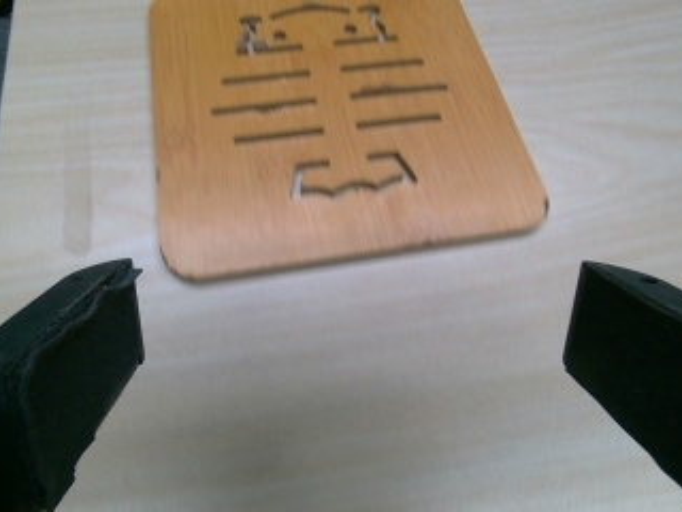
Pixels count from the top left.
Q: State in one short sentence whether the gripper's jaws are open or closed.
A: The jaws are wide open with nothing between them.
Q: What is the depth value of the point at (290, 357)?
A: 14.6 cm.
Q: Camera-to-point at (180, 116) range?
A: 17.8 cm.
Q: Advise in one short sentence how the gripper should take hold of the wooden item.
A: Grip it by opposite faces at an edge, since it is thin and lies flat.
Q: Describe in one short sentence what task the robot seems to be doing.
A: The gripper seems to be approaching a wooden trivet on a table, perhaps to pick it up.
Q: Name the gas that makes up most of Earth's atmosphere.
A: Nitrogen
